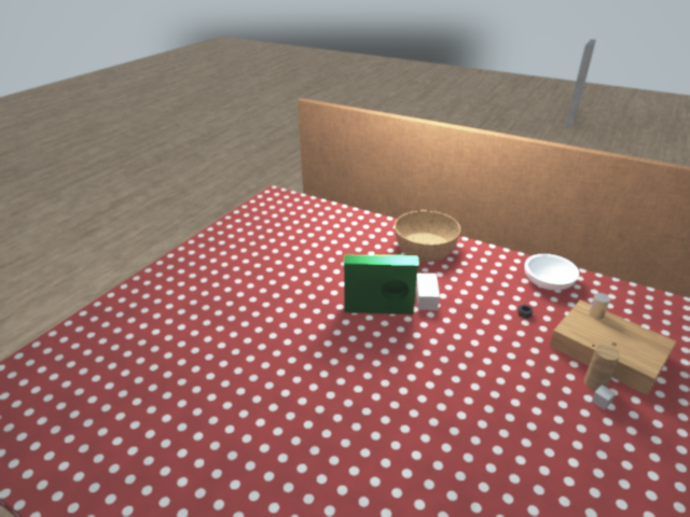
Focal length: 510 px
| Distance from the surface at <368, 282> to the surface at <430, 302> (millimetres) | 134mm |
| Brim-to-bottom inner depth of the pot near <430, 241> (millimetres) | 53mm |
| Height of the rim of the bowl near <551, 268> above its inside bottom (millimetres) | 33mm |
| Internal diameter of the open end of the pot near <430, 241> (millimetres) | 143mm |
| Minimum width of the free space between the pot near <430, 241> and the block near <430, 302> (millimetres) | 73mm |
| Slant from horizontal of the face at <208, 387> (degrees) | 0° |
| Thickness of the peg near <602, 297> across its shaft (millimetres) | 26mm |
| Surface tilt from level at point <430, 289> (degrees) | 0° |
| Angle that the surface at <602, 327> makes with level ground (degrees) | 0° |
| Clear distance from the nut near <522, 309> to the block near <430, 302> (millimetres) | 153mm |
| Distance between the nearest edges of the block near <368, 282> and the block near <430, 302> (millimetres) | 9mm |
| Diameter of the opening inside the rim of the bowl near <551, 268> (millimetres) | 96mm |
